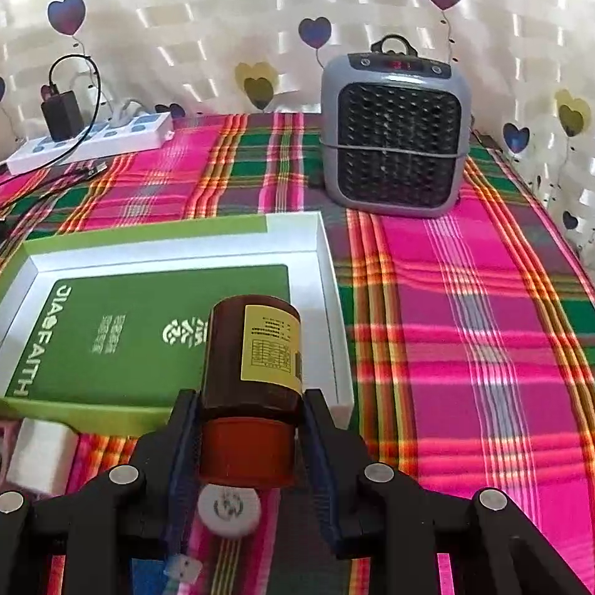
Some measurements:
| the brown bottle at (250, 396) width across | 2.8 cm |
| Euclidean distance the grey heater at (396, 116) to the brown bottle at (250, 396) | 23.7 cm |
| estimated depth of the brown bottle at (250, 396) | 10.2 cm |
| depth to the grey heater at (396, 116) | 24.0 cm |
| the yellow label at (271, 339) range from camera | 11.2 cm |
